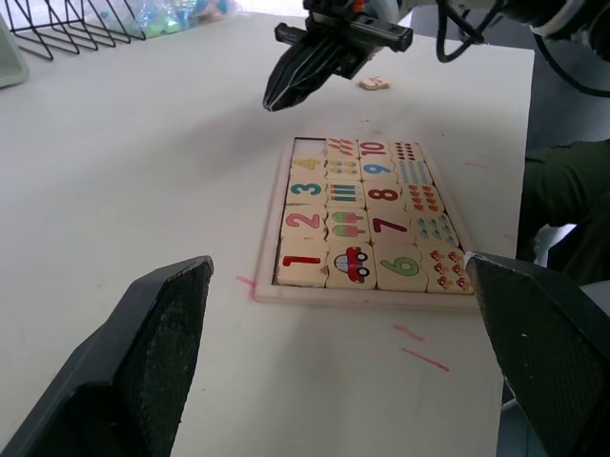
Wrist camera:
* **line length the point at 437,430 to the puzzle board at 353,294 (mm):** 73
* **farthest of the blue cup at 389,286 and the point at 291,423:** Blue cup not found
